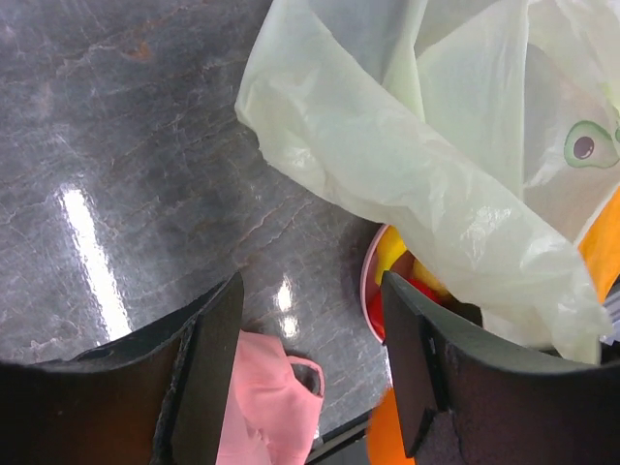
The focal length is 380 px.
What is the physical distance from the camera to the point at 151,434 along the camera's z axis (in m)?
0.067

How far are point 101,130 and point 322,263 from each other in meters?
0.238

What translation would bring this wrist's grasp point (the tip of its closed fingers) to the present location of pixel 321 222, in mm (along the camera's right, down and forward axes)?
(8, -31, 251)

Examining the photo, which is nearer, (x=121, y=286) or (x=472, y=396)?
(x=472, y=396)

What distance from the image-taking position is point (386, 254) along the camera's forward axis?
41.4cm

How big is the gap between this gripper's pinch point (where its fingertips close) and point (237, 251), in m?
0.228

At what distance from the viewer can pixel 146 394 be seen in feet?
0.211

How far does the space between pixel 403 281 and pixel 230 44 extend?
284mm

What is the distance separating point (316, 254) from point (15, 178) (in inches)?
10.40

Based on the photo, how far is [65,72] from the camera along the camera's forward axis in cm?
27.7

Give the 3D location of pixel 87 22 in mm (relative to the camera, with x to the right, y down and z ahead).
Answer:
(-168, -156, 278)

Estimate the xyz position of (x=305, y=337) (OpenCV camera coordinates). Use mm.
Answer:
(-11, 115, 421)

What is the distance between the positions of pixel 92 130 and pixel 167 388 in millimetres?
284

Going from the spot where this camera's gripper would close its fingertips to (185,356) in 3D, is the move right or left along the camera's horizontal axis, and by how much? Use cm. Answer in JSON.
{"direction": "left", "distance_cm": 2.7}

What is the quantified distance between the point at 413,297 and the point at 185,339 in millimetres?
65

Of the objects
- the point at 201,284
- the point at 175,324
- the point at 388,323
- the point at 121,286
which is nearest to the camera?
the point at 175,324

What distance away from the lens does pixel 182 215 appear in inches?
13.21

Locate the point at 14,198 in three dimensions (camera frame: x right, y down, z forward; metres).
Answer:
(-0.223, -0.026, 0.278)

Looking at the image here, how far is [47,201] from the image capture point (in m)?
0.288

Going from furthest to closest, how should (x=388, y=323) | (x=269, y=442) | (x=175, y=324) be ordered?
1. (x=269, y=442)
2. (x=388, y=323)
3. (x=175, y=324)

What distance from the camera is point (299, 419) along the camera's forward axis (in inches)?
15.80

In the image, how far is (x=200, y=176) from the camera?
33.6cm

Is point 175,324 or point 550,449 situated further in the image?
point 175,324

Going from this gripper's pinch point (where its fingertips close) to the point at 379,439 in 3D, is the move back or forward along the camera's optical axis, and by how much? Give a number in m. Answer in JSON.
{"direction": "forward", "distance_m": 0.086}

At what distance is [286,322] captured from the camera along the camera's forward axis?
405mm

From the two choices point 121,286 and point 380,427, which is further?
point 121,286

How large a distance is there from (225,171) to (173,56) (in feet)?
0.334
